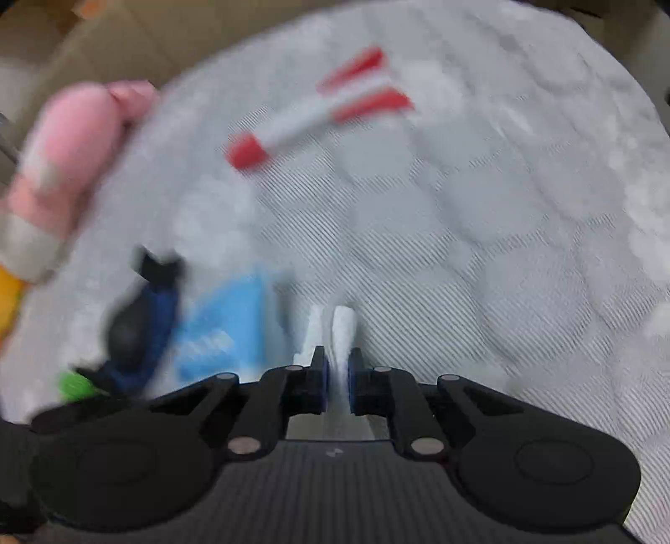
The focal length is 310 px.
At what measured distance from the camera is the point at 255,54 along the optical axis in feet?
1.466

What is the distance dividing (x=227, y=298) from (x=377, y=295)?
8.9 centimetres

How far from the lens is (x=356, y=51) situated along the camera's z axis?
1.074 feet

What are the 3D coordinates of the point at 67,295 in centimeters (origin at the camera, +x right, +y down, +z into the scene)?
(-41.5, 1.7, 34.9)

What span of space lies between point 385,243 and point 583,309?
13.2 centimetres

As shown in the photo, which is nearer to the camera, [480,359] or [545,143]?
[480,359]

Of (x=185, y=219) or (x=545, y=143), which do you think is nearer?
(x=545, y=143)

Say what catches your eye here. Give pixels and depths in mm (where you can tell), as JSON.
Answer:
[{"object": "pink plush toy", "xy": [71, 168]}, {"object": "white tissue", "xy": [341, 331], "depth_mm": 152}]

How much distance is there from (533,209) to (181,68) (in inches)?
31.25

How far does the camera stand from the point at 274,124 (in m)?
0.253

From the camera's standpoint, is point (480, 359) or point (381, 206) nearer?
point (480, 359)

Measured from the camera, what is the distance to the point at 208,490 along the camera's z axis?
4.3 centimetres

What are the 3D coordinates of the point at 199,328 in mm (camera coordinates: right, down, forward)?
(-80, 26, 171)

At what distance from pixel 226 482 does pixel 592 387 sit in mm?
175

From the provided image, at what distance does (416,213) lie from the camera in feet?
0.654

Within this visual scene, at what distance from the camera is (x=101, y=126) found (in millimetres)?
395

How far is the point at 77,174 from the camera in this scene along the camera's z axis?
39.1 cm

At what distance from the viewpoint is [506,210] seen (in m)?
0.177
